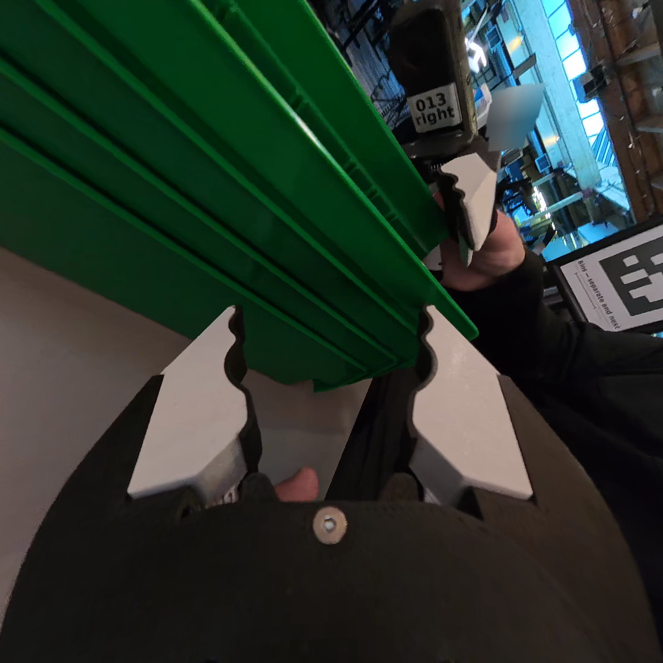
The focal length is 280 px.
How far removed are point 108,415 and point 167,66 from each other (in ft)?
0.595

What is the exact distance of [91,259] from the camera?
0.156 meters

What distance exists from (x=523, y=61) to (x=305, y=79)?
23.630 ft

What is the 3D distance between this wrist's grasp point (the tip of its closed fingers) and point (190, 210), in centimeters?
7.8

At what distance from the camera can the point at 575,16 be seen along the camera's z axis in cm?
440.9

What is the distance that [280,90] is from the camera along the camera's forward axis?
181 mm

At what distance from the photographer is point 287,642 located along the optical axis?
0.123ft

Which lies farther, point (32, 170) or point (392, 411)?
point (392, 411)

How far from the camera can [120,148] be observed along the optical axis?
4.17 inches

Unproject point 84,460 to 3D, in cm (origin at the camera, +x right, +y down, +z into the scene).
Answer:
(-5.6, 2.9, 6.3)

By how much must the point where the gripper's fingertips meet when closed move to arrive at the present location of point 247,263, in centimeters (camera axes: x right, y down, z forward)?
(-4.4, -2.0, -0.7)

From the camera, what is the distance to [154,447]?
66 mm

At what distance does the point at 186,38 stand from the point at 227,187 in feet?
0.138

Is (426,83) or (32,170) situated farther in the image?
(426,83)

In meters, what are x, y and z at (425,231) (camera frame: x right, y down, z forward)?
(0.080, -0.084, 0.234)

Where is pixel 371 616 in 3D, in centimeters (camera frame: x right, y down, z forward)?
(0.6, 4.1, 4.0)

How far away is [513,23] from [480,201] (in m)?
7.455

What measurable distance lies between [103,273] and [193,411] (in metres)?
0.145

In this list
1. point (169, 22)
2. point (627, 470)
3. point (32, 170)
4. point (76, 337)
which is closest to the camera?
point (169, 22)

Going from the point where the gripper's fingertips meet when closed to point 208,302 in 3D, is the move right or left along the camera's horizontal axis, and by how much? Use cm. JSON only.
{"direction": "left", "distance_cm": 7.7}

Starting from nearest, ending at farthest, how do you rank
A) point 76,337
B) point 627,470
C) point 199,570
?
point 199,570 → point 76,337 → point 627,470

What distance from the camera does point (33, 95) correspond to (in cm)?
9.0

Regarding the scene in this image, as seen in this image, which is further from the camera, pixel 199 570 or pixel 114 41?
pixel 114 41

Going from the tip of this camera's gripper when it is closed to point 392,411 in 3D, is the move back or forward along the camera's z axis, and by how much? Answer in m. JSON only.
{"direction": "forward", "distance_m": 0.263}

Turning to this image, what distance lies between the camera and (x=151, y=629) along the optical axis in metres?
0.038

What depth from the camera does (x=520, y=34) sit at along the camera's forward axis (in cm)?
470.7

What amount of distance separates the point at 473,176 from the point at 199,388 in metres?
0.185
